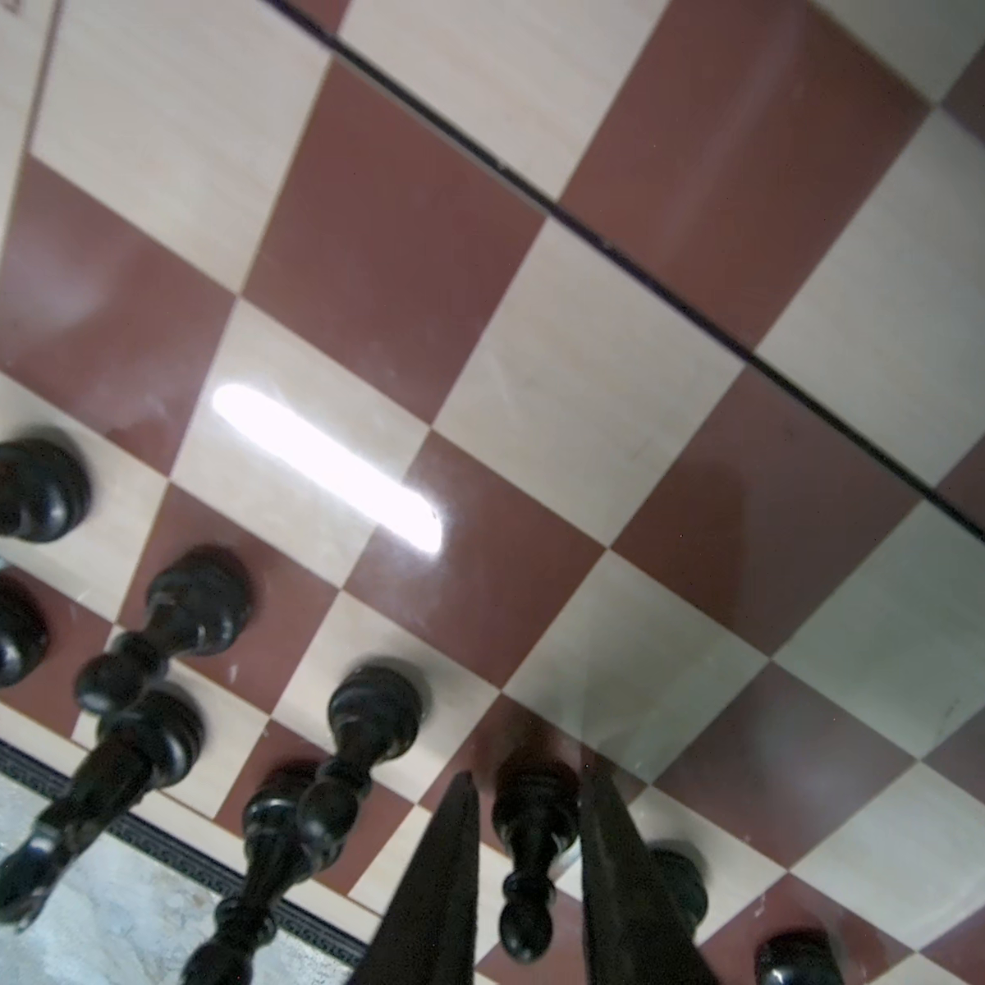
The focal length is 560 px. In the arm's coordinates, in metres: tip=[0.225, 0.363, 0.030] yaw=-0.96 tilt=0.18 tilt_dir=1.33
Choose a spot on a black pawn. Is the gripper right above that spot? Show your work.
Black pawn: pixel (534, 844)
Where the gripper would land: (520, 801)
Gap right in the picture ~ 0.004 m
Gap up in the picture ~ -0.004 m
Picture right, in the arm's axes = (cos(yaw), sin(yaw)) = (cos(-0.96), sin(-0.96)) = (0.574, -0.819)
Picture up, in the arm's axes = (-sin(yaw), cos(yaw)) = (0.819, 0.574)
Move = gap right * picture right + gap up * picture up = 0.004 * (0.574, -0.819) + (-0.004) * (0.819, 0.574) = (-0.001, -0.006) m
Goal = tip + move = (0.225, 0.363) + (-0.001, -0.006) = (0.224, 0.357) m
Distance to move = sqrt((-0.001)**2 + (-0.006)**2) = 0.006 m
Lined up (within 0.02 m)? 0.006 < 0.02, so yes
